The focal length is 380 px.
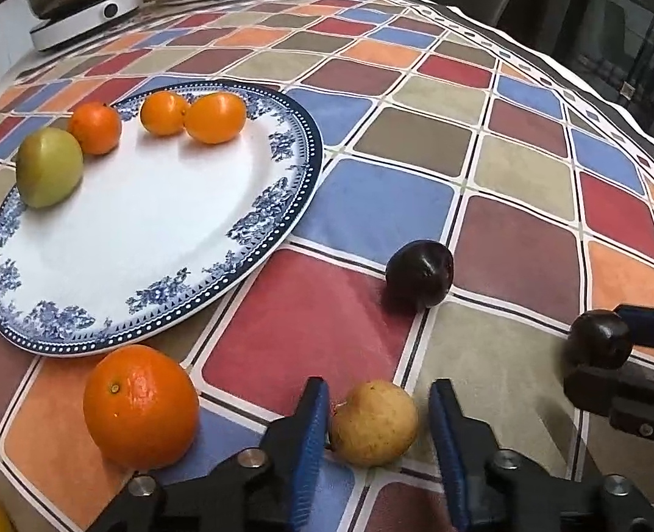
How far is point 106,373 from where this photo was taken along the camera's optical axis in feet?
0.314

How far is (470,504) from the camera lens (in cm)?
6.3

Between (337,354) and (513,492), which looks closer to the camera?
(513,492)

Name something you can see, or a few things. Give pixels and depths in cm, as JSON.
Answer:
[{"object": "small yellow fruit", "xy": [373, 426], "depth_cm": 9.7}, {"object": "plate", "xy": [300, 167], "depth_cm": 18.2}]

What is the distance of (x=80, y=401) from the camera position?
4.74 inches

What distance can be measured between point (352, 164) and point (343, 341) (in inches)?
4.27

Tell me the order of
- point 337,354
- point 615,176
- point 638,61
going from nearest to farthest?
point 337,354 < point 615,176 < point 638,61

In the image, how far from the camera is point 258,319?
0.473 feet

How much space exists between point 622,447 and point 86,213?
0.287 meters

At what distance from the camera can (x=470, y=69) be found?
319 millimetres

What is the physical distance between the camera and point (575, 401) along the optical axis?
107mm

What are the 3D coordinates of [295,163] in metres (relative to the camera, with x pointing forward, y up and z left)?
(0.185, 0.052, 0.017)

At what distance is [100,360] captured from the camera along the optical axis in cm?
13.0

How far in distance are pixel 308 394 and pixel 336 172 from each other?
128 millimetres

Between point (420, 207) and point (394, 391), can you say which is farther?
point (420, 207)

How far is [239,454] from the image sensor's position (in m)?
0.079

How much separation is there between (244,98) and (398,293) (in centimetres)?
17.8

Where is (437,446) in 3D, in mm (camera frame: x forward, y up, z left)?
(94, -51, -30)
